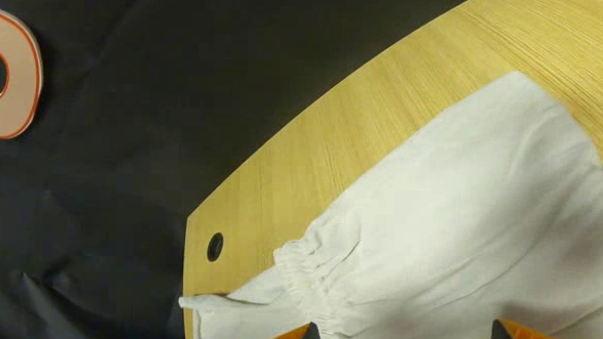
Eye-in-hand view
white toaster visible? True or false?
false
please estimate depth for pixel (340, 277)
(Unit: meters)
0.256
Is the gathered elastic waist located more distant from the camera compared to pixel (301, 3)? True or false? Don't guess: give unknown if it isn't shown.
false
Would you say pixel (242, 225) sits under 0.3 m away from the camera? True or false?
false
